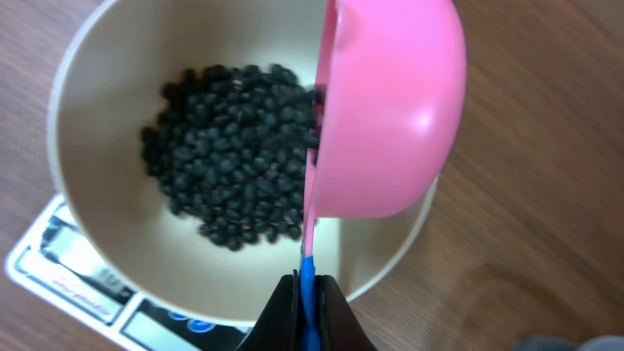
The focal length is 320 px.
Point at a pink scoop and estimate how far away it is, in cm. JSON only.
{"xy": [393, 48], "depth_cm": 7.8}
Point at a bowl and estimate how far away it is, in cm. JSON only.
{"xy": [143, 39], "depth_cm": 15.0}
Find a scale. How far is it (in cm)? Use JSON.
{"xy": [55, 264], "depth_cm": 18.9}
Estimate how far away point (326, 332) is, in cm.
6.2
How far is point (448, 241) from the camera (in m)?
0.26
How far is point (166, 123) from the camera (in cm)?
18.2
